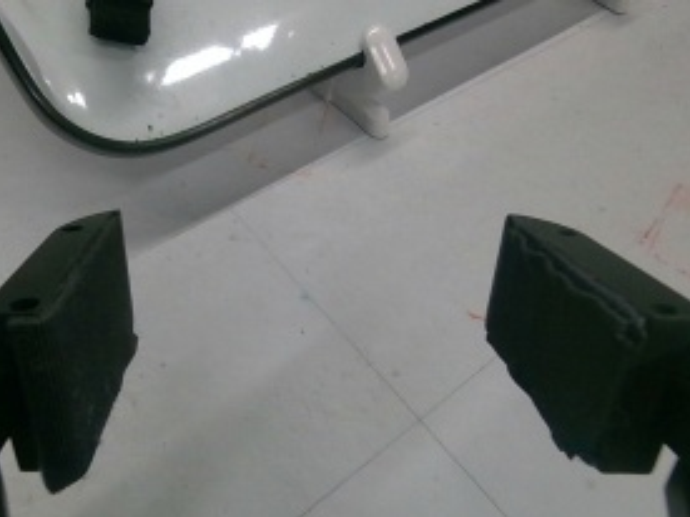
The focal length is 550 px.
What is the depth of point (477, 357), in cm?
16.6
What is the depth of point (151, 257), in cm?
17.6
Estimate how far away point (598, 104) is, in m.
0.236
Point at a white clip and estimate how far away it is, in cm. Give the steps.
Location: (355, 91)
Edges: (348, 115), (402, 55)
Apparent span = sqrt((402 - 348)**2 + (115 - 55)**2) = 81 px
Physical span ~ 3.1 cm
Distance = focal length * physical span / apparent span = 550 * 3.1 / 81 = 21.0 cm
